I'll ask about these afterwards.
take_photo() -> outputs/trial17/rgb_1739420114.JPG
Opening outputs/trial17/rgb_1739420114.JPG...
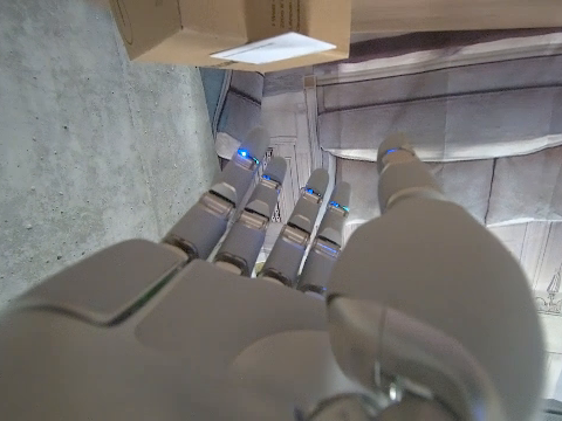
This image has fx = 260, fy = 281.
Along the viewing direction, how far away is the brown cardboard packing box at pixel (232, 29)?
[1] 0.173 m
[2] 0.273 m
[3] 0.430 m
1
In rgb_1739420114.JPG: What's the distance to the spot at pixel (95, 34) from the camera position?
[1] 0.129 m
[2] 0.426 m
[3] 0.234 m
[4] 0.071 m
2
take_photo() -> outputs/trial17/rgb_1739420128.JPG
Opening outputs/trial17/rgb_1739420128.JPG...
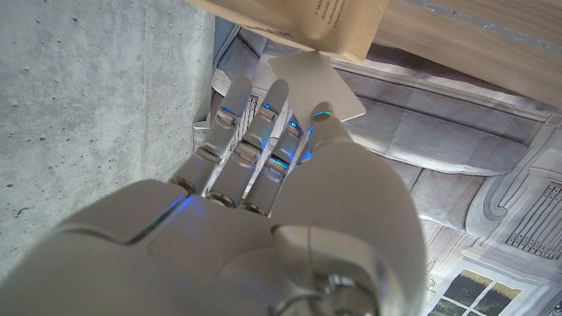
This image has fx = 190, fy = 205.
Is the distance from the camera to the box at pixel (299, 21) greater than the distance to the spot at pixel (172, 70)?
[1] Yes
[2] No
2
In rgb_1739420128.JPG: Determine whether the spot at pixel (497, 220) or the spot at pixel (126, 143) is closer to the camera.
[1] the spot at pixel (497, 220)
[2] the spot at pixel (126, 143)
2
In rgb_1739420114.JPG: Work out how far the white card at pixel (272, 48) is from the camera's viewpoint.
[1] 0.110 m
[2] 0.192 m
2
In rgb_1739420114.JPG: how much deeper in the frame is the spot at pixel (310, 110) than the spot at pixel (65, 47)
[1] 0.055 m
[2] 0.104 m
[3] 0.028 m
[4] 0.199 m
4
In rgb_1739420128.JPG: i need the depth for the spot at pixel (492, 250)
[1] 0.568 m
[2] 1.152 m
1
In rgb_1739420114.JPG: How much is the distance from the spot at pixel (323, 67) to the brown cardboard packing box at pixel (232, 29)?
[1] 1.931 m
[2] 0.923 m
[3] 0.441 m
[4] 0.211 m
3
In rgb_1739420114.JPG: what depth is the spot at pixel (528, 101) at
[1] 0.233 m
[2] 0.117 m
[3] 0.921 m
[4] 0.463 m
4
